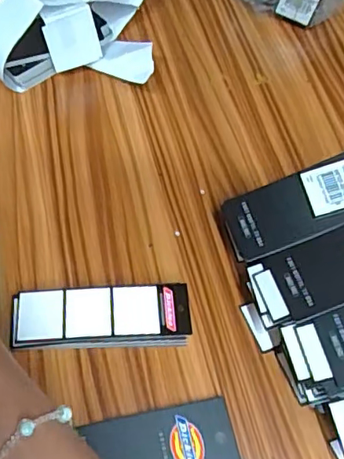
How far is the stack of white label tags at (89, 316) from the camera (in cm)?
37.1
